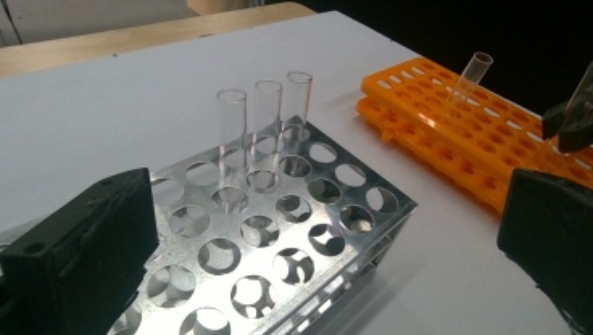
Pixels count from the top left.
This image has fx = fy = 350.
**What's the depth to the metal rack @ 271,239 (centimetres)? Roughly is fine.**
17 centimetres

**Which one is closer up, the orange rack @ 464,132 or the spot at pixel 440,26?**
The orange rack @ 464,132

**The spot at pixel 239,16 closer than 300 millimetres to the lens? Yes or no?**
No

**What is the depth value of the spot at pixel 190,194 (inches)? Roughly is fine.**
7 inches

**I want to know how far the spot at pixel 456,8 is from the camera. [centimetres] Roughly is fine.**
106 centimetres

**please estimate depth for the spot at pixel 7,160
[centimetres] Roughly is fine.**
26 centimetres

